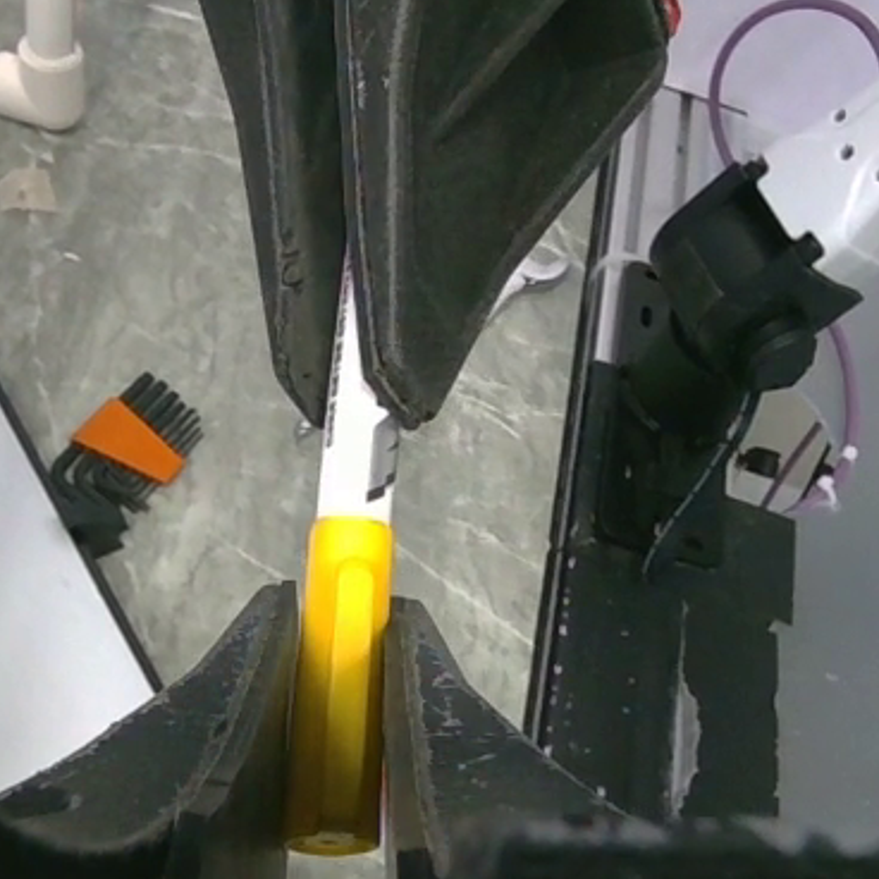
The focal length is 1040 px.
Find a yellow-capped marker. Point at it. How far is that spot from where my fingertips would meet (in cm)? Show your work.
Where the fingertips would meet: at (346, 619), depth ≈ 14.9 cm
Yellow-capped marker: at (345, 598), depth ≈ 12.7 cm
Forward = object depth - fingertip depth = 12.7 - 14.9 = -2.2 cm
Right of the fingertips ≈ 0.1 cm
Down from the fingertips ≈ -0.5 cm
Distance = √(forward² + right² + down²) = √((-2.2)² + 0.1² + (-0.5)²) = 2.3 cm
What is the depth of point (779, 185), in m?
0.45
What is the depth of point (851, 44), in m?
0.68
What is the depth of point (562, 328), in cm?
60.3
